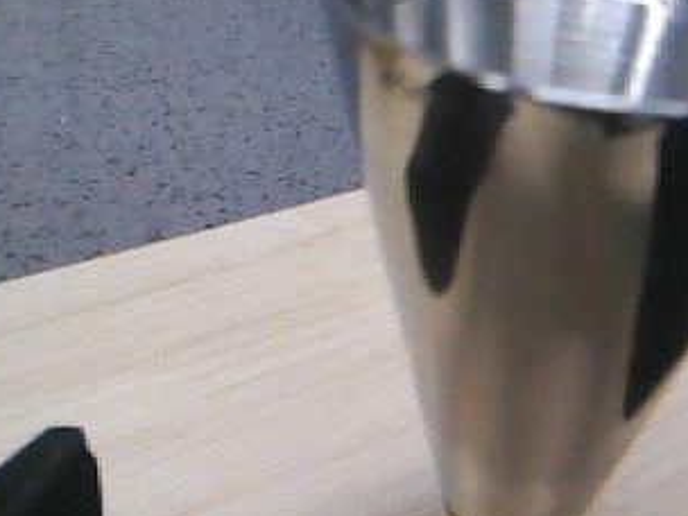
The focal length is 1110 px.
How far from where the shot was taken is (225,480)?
201mm

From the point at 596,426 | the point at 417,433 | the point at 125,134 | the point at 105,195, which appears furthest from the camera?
the point at 125,134

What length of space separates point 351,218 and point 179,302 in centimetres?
5.1

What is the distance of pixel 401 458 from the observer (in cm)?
20.7

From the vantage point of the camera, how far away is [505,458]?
102mm

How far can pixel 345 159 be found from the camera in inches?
13.03

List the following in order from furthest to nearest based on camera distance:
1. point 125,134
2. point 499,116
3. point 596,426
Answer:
point 125,134
point 596,426
point 499,116

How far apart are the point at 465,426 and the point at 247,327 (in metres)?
0.14

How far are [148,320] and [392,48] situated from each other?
167mm

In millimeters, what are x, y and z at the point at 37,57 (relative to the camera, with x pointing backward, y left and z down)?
(-374, 100, -66)

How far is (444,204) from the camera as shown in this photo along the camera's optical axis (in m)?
0.08

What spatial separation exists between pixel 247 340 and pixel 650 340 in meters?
0.15

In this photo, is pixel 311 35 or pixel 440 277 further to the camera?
pixel 311 35

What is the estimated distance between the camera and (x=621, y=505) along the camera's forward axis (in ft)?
0.65

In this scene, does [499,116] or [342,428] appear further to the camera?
[342,428]

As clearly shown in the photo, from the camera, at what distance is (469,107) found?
0.07 meters

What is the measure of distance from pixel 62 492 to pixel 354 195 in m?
0.18

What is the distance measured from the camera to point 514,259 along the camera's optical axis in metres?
0.08

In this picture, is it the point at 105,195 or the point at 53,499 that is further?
the point at 105,195

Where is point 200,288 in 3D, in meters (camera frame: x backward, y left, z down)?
(-0.246, 0.031, 0.006)

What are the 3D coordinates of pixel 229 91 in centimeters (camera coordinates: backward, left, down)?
(-36.2, 3.7, -5.4)

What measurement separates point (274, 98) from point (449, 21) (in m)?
0.27

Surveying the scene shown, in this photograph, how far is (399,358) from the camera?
0.23 m
